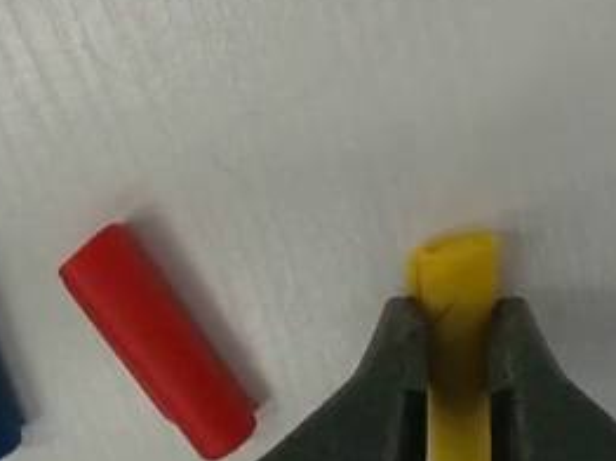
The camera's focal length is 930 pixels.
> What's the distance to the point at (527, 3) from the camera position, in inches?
5.1 inches.
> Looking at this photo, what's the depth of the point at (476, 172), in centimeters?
Its depth is about 14.0 centimeters.
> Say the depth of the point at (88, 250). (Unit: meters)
0.147 meters or so.
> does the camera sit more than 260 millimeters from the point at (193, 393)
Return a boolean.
false
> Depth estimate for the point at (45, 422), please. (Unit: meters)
I'd estimate 0.170 meters.
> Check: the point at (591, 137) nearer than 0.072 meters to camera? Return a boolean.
false
